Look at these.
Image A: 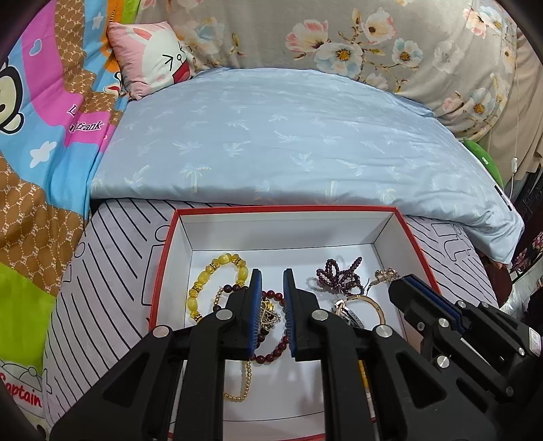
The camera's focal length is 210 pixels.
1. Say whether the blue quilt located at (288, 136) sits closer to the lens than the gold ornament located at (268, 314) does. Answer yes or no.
No
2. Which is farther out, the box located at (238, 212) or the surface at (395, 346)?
The box located at (238, 212)
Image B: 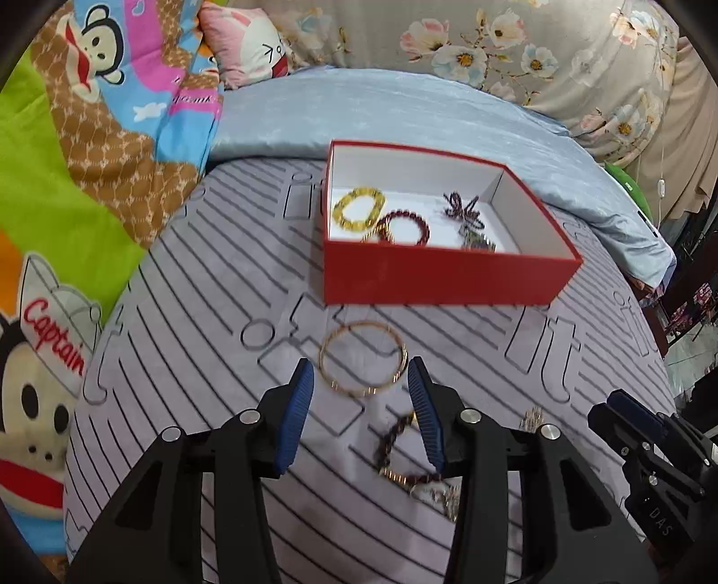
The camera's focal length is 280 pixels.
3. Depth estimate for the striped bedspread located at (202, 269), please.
220 mm
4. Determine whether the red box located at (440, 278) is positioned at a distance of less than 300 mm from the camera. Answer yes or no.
Yes
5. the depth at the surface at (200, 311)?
195 mm
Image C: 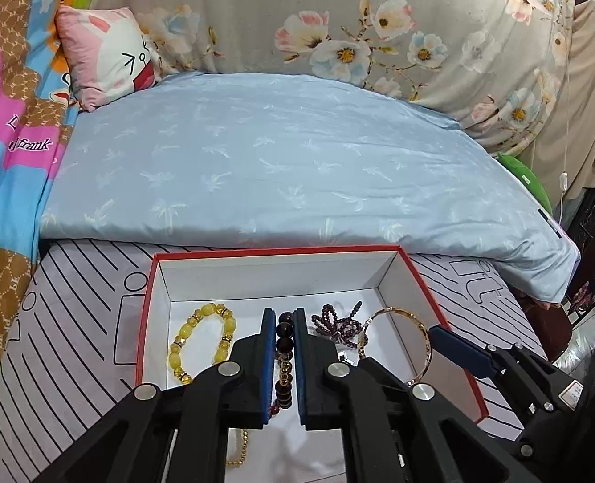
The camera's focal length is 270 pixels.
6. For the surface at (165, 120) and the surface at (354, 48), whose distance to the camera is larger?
The surface at (354, 48)
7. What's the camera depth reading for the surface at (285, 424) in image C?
176 mm
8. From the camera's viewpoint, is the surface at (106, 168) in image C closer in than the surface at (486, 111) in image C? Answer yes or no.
Yes
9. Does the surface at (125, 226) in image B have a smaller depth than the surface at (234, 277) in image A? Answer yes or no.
No
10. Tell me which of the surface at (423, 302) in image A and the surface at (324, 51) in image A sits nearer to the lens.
The surface at (423, 302) in image A
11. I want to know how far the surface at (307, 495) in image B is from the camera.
128 mm
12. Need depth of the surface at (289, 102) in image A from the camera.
486 mm
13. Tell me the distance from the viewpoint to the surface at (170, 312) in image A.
138 mm
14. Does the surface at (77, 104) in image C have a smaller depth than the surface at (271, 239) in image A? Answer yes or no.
No
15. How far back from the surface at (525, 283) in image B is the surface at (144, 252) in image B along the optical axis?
64 mm
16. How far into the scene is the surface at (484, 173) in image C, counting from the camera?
665 mm
